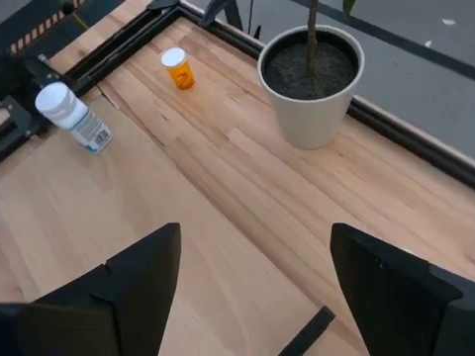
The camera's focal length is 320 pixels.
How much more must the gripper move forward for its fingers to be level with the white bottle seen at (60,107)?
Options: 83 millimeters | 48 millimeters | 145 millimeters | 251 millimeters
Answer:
251 millimeters
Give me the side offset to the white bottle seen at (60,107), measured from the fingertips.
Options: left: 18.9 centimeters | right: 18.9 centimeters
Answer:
left: 18.9 centimeters
